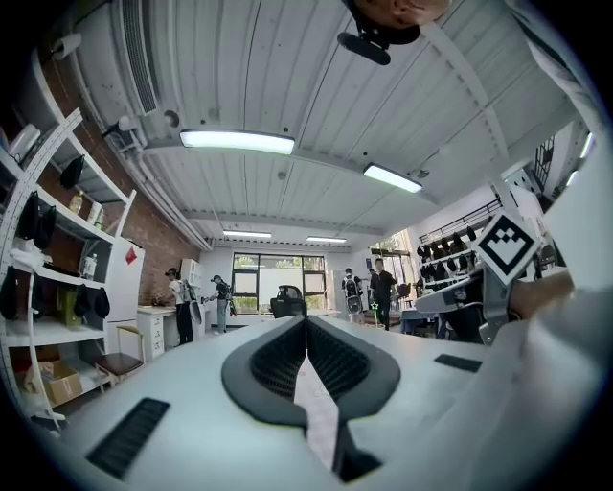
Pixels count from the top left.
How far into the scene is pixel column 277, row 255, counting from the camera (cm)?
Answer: 514.1 centimetres
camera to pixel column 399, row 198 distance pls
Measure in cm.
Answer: 289.5 centimetres
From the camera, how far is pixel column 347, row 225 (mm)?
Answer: 4165 millimetres
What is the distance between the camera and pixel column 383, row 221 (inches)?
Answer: 158.1 inches
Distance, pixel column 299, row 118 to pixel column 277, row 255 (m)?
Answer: 4.286 metres
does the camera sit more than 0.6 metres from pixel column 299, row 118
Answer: yes
